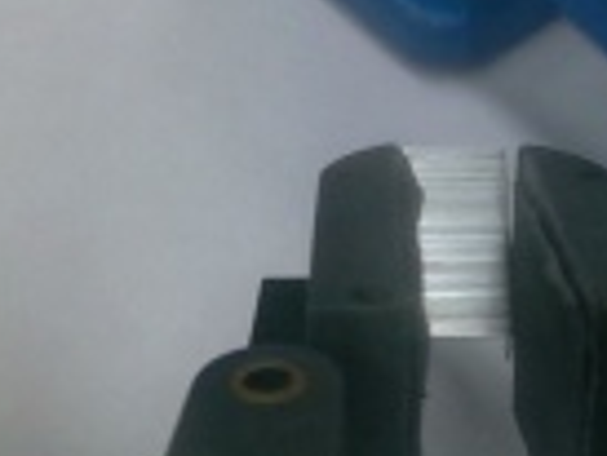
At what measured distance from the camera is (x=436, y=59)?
0.151m

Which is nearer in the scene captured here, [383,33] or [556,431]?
[556,431]

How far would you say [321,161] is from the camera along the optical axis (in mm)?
149

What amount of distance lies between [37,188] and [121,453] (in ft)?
0.150

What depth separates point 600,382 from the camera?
0.238ft

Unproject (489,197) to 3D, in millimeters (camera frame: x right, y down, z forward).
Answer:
(19, -3, 95)

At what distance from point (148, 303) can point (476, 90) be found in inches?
2.39

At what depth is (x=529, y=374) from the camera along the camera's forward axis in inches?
3.40

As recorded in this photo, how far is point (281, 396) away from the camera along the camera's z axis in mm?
68

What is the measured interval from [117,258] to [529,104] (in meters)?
0.068

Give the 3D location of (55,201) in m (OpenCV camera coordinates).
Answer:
(-0.038, -0.004, 0.150)

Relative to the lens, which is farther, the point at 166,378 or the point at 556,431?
the point at 166,378

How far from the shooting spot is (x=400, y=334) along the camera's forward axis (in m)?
0.074

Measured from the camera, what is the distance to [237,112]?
0.155 metres

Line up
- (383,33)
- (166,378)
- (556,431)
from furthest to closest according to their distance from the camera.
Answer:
1. (383,33)
2. (166,378)
3. (556,431)

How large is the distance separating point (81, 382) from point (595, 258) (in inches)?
3.17

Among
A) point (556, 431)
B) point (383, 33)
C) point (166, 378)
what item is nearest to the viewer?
point (556, 431)

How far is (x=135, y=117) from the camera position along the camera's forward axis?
0.157m

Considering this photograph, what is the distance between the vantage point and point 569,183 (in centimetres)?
9.0

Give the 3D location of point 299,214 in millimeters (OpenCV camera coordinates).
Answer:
(0, -2, 144)

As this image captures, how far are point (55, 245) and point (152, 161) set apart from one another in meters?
0.019
